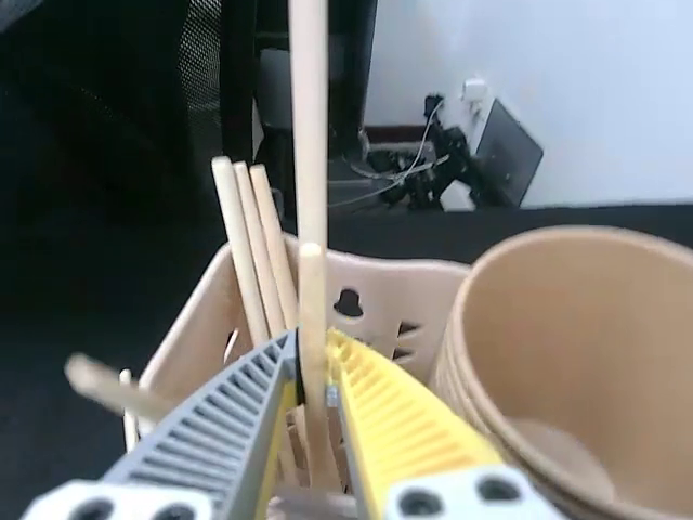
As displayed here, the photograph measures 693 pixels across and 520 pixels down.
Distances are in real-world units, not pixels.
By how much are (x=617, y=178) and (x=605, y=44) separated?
0.235 metres

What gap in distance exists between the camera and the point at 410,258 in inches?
14.71

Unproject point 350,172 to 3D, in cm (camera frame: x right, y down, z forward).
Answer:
(5.1, -25.9, 158.5)

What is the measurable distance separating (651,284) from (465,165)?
130.3cm

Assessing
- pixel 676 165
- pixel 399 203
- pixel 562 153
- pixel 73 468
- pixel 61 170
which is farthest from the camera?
pixel 399 203

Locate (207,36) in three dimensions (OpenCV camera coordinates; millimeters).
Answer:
(-122, -209, 476)

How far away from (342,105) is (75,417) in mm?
1422

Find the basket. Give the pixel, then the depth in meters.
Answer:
[375,293], 0.184 meters

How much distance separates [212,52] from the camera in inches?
19.40

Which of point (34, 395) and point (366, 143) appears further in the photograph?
point (366, 143)

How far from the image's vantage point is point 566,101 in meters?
0.987

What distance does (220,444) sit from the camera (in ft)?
0.289

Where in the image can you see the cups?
[573, 348]

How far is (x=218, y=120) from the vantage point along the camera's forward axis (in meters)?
0.559

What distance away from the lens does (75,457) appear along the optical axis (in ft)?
0.864

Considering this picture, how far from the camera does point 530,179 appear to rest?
114.3cm

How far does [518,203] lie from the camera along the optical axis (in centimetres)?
120.4

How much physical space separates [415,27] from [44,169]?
3.881 feet

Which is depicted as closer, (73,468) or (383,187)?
(73,468)
